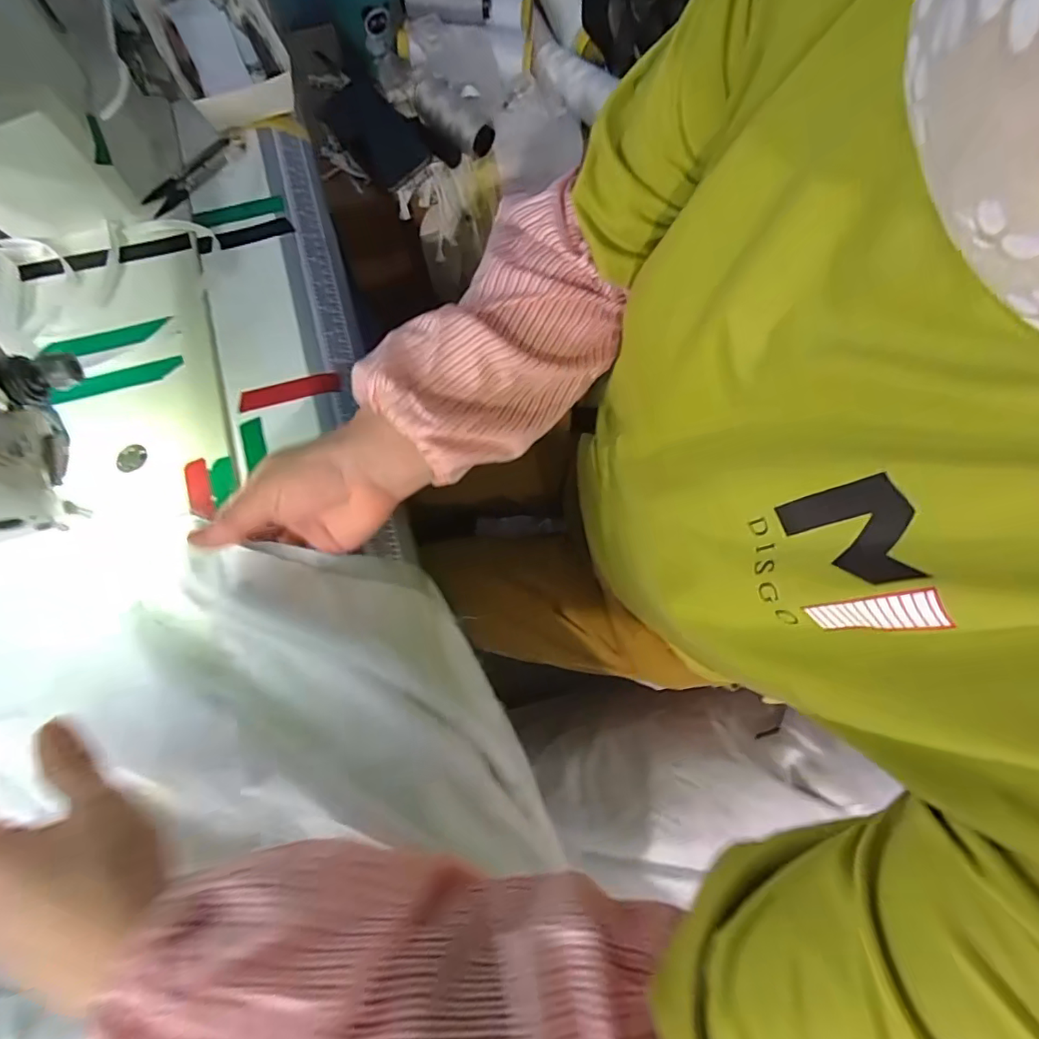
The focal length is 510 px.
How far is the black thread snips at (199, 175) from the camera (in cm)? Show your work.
Edges: (154, 213), (245, 141)
Actual size ≈ 10.2 cm
Size in pixels = √((245 - 154)² + (213 - 141)²) = 116 px
Distance = focal length · actual size / size in pixels = 510 · 10.2 / 116 = 44.8 cm
